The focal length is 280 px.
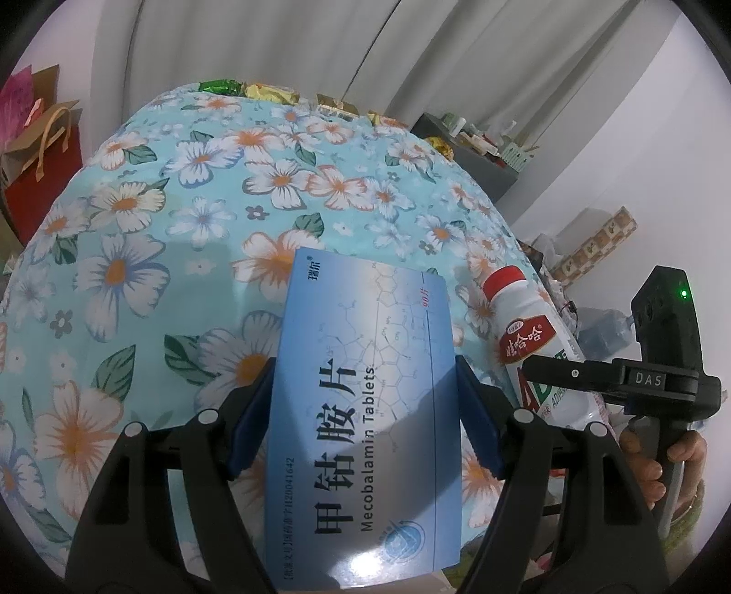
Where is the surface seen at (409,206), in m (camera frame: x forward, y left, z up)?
(0.293, -0.046, 0.091)

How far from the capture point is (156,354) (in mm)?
108

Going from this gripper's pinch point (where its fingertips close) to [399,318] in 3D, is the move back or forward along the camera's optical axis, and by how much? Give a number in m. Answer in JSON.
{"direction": "back", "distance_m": 0.022}

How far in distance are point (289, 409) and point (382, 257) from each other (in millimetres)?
163

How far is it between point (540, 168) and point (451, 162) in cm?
121.9

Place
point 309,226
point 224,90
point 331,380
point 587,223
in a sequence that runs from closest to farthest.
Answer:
point 331,380
point 309,226
point 224,90
point 587,223

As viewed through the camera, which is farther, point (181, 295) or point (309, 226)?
point (309, 226)

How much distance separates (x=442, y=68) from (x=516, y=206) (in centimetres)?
91.4

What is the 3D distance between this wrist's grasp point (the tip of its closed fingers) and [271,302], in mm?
66

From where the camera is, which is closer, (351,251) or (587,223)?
(351,251)

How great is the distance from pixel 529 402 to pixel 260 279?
0.208 metres

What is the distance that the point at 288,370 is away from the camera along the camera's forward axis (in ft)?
0.281

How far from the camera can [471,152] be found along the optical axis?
3.528 feet

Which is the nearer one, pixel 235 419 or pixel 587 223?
pixel 235 419

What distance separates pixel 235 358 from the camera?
0.128 m

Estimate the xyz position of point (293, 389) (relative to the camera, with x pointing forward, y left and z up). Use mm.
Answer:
(83, 23, -31)

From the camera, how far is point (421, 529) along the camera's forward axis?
0.210 ft

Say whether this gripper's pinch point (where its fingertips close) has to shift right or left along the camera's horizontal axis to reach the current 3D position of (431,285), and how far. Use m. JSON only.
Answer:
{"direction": "right", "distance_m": 0.030}

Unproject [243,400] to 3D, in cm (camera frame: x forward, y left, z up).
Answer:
(7.7, 3.8, -3.4)

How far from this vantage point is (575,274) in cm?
145.3

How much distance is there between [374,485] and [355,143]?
36.6 cm

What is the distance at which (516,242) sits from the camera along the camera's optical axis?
1.331 feet

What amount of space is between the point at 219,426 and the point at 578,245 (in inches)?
84.09

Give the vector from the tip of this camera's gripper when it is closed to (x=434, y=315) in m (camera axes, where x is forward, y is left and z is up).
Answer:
(-0.015, -0.028, 0.024)

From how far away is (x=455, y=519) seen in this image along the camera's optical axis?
0.068 meters

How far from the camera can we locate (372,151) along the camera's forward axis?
0.341m

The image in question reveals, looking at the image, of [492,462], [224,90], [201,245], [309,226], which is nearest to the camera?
[492,462]
